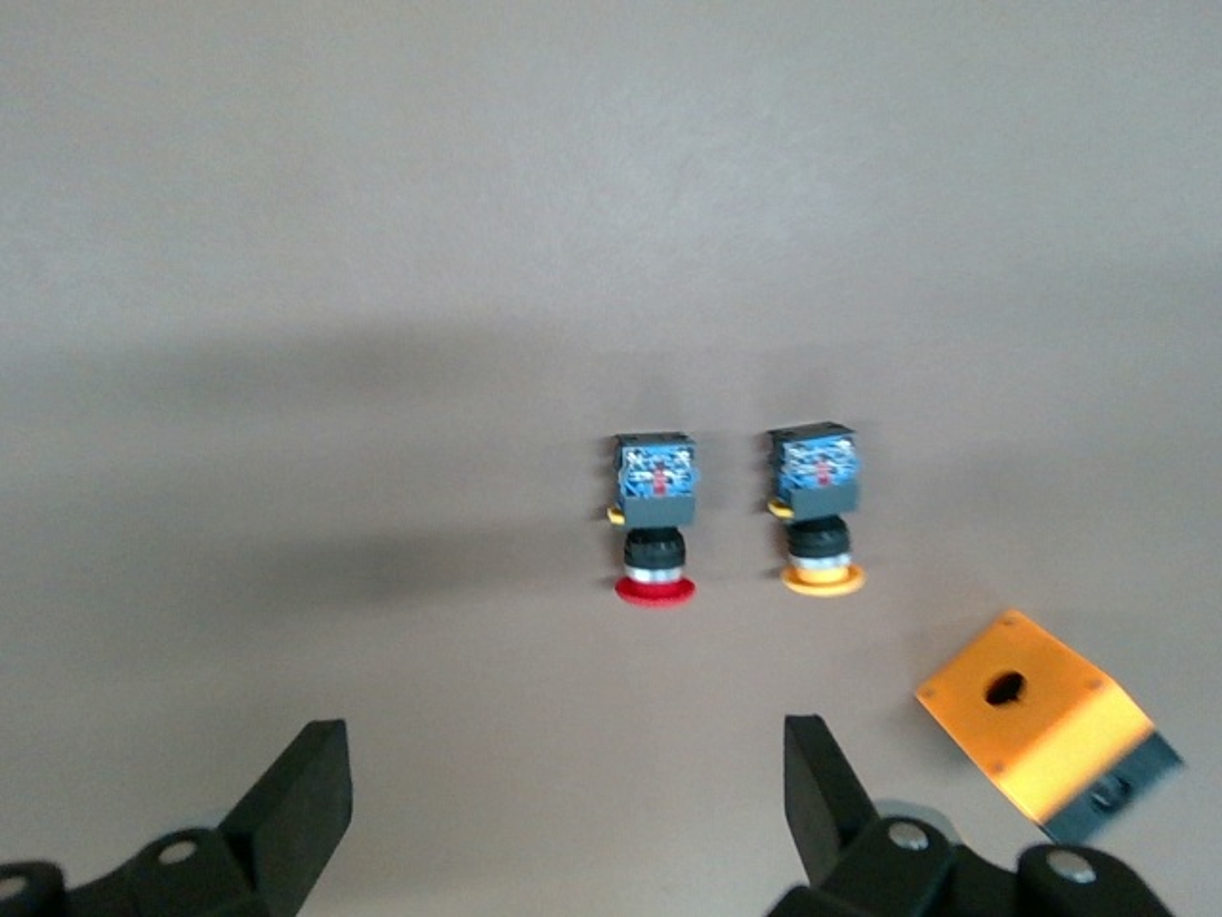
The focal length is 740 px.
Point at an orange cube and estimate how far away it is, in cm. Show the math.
Position in the image: (1032, 715)
Edges: (990, 777), (1106, 675)
Size in the image = √((1106 - 990)² + (777 - 675)²) = 154 px
True size ≈ 6.9 cm
Distance from the camera = focal length × true size / size in the image = 740 × 6.9 / 154 = 33.2 cm
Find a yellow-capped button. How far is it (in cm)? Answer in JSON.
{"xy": [816, 507], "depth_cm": 33.8}
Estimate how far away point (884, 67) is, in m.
0.318
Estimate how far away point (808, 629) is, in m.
0.386
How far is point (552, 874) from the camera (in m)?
0.410
